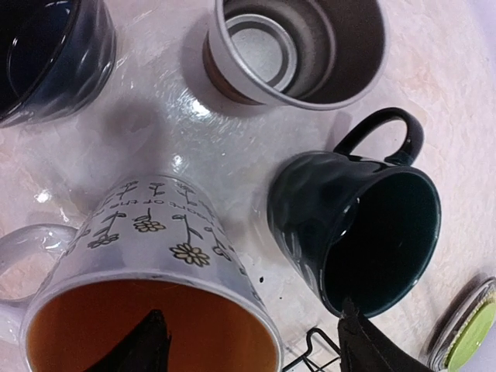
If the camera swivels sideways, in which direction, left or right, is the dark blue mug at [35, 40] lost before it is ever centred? right
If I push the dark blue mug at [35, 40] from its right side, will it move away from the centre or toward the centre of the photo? away from the centre
